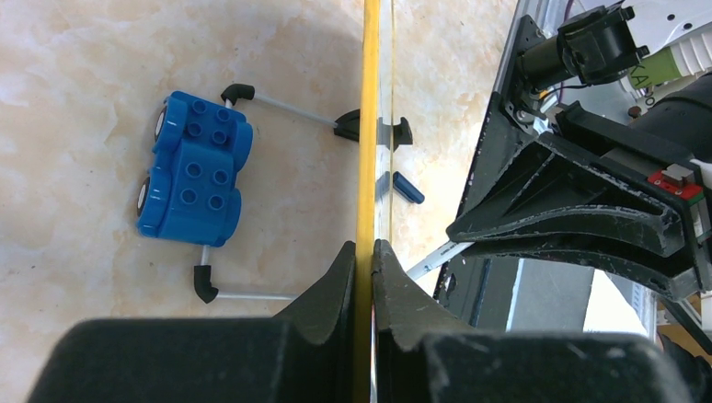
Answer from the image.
**Question:** How far does the surface at <149, 241> lie from the point of view of this shot, in m? Number only.
**Answer:** 0.252

**Question:** depth from camera for the surface at <492, 301>
Measure in m. Number only.
**Answer:** 0.449

**Question:** How far does the camera sit from the surface at <625, 120>, in m? Number only.
**Answer:** 0.819

**Question:** Of the surface at <50, 294> and the surface at <637, 140>, which has the smaller depth?
**Answer:** surface at <637, 140>

**Question:** Guess how far the surface at <668, 161> is from the lens. Measure in m. Number only.
**Answer:** 0.163

**Question:** Give me the depth of the surface at <553, 148>. Measure in m. Number only.
**Answer:** 0.220

